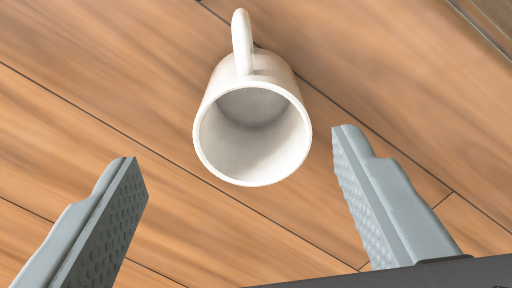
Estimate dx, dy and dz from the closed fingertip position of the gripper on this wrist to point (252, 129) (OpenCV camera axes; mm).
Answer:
(5, -21, 192)

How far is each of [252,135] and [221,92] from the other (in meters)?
0.099

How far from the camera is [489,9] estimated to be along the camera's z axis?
1014 millimetres

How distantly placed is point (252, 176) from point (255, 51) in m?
0.100

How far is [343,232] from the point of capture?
0.416 m

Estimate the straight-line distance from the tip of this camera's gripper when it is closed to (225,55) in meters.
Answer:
0.189

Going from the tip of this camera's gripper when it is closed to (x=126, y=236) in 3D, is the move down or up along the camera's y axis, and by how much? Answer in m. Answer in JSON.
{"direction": "down", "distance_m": 0.023}

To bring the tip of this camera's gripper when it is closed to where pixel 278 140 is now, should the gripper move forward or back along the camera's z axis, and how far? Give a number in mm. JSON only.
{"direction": "forward", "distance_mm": 161}

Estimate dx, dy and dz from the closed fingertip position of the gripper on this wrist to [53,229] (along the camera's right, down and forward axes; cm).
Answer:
(-5.1, 1.7, -4.0)

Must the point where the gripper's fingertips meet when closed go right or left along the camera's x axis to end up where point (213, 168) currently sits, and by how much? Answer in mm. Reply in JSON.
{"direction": "left", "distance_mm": 22}

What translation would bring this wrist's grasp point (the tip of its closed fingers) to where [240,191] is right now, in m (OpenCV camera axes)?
(-0.008, 0.041, 0.237)

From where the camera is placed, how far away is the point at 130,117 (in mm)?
350

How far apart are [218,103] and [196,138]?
0.086 m

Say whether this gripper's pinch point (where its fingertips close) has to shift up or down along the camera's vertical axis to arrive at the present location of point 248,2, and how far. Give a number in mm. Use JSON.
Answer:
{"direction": "up", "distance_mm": 119}

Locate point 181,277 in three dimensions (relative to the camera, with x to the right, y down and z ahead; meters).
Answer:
(-0.087, 0.156, 0.449)

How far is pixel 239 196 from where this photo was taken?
1.289 feet

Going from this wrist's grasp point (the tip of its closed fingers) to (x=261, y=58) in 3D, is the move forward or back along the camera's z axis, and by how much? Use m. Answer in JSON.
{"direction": "forward", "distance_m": 0.135}

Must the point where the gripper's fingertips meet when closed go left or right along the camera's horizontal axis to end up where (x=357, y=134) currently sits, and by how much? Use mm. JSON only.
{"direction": "right", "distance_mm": 43}

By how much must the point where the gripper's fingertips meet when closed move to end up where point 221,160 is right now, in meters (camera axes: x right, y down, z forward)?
(-0.018, 0.005, 0.132)

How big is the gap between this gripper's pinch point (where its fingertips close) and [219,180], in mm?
234
